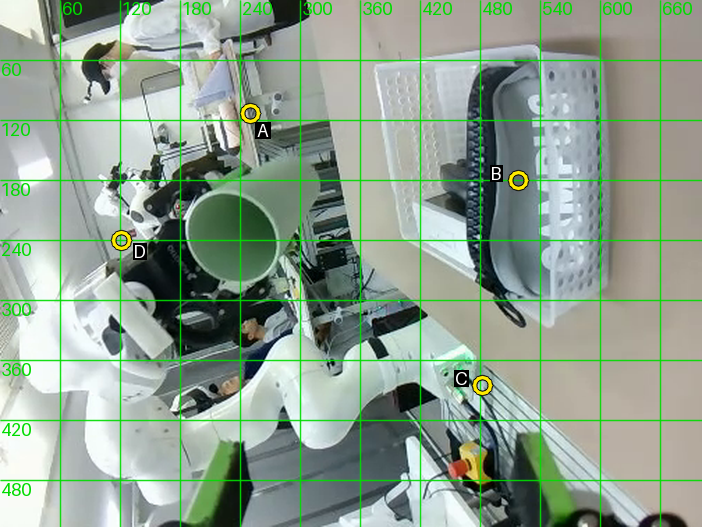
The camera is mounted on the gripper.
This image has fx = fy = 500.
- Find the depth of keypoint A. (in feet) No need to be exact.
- Roughly 7 feet from the viewpoint.
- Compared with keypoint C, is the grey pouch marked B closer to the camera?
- yes
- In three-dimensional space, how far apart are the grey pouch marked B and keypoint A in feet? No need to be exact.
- It's about 6 feet.
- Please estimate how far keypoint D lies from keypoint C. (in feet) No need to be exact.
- Approximately 18 feet.
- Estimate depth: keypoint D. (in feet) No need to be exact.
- Somewhere near 18 feet.
